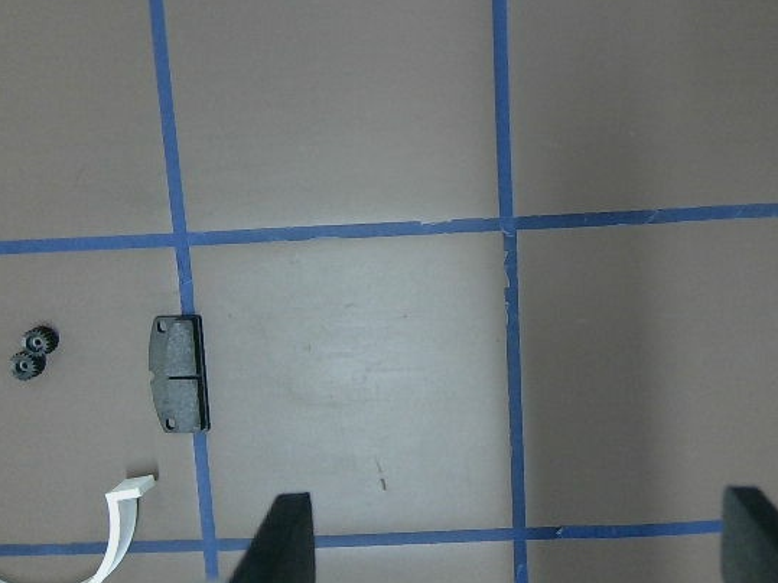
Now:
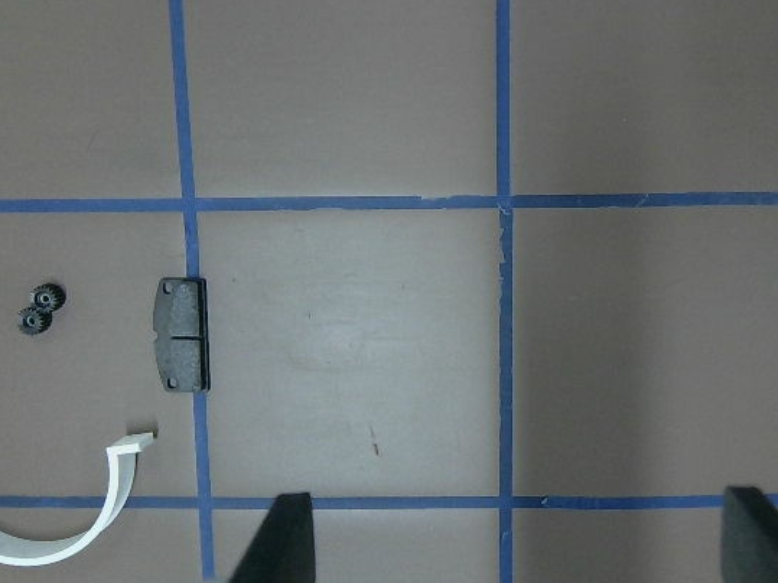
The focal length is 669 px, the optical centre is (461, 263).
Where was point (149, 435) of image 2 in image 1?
[149, 478]
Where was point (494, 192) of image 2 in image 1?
[496, 214]
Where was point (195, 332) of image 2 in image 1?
[192, 371]
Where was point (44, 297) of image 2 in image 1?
[36, 341]
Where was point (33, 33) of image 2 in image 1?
[12, 69]
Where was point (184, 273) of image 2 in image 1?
[178, 310]
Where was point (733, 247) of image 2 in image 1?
[749, 262]
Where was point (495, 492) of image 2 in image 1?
[508, 524]
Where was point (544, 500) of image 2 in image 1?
[559, 530]
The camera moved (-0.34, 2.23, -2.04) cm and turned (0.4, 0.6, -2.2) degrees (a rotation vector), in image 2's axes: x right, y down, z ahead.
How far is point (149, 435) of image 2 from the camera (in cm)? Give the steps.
Match in image 1: (149, 478)
Lens distortion: small
Corrected for the turn = (149, 478) rotated by (-0.4, -0.6, 2.2) degrees = (132, 472)
Parallax in y = 472 − 435 = 37 px
Pixels from centre = 472 − 263 = 209 px
Depth = (focal length × move down − pixels from centre × move ahead) ÷ parallax = (669 × 2.23 − 209 × (-2.04)) ÷ 37 = (1491.87 − (-426.36)) ÷ 37 = 1918.23 ÷ 37 = 51.8 cm
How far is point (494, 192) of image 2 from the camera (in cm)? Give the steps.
Match in image 1: (496, 214)
Lens distortion: small
Corrected for the turn = (496, 214) rotated by (-0.4, -0.6, 2.2) degrees = (491, 220)
Parallax in y = 220 − 192 = 28 px
Pixels from centre = 220 − 263 = -43 px
Depth = (focal length × move down − pixels from centre × move ahead) ÷ parallax = (669 × 2.23 − (-43) × (-2.04)) ÷ 28 = (1491.87 − 87.72) ÷ 28 = 1404.15 ÷ 28 = 50.1 cm
